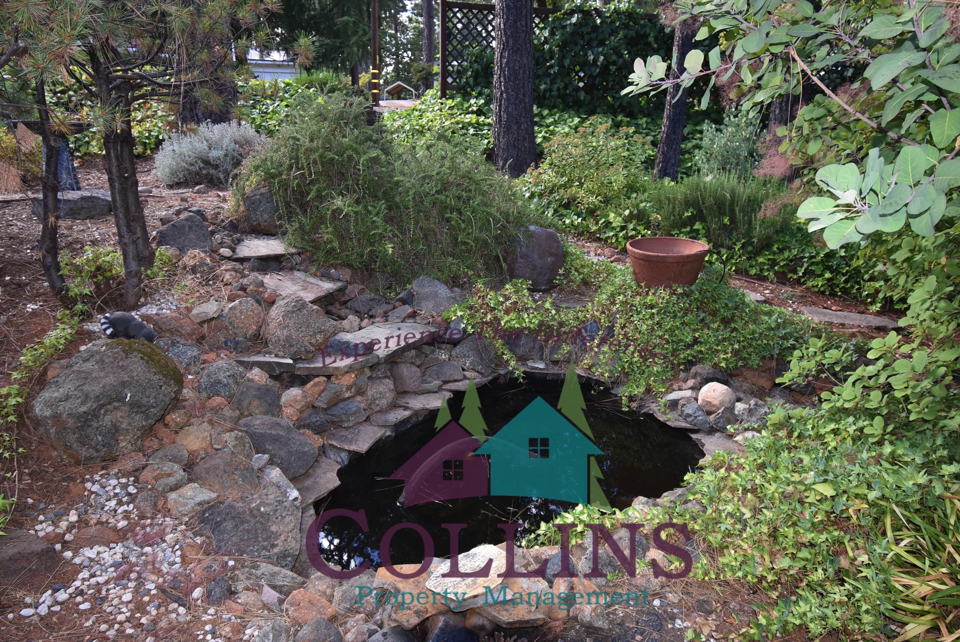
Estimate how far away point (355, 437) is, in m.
2.765
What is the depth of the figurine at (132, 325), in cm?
320.0
